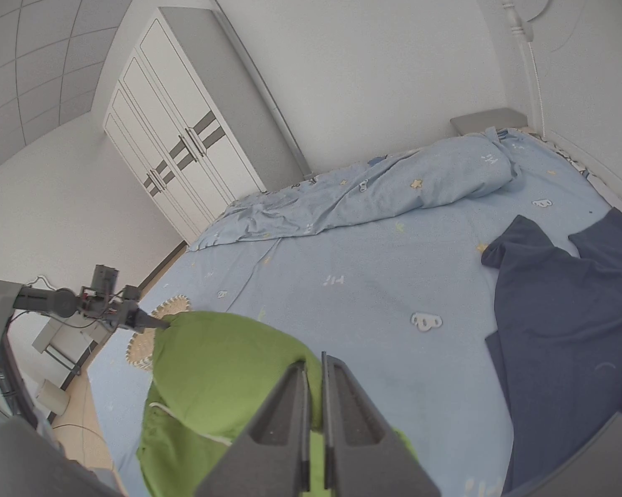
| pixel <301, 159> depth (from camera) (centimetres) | 171 |
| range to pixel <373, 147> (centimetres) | 146 |
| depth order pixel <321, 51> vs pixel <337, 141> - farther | pixel <337, 141> |
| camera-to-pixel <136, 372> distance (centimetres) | 53 |
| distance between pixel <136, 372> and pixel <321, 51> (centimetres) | 193 |
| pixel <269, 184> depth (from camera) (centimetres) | 145 |
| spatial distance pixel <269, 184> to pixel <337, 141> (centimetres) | 61 |
